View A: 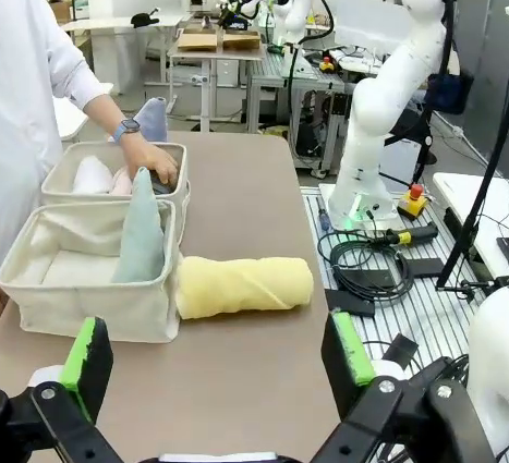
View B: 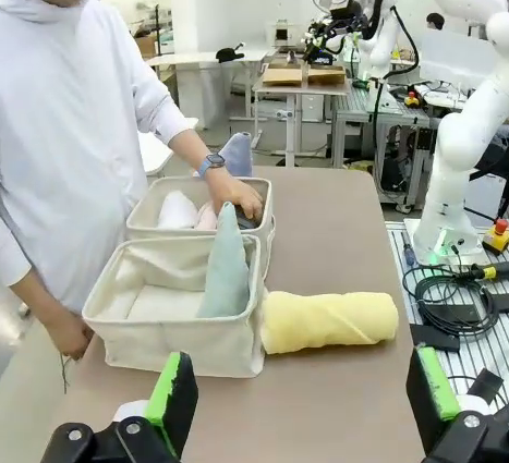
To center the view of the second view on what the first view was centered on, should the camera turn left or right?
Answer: right
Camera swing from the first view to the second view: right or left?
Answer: left
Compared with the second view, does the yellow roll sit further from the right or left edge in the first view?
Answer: right
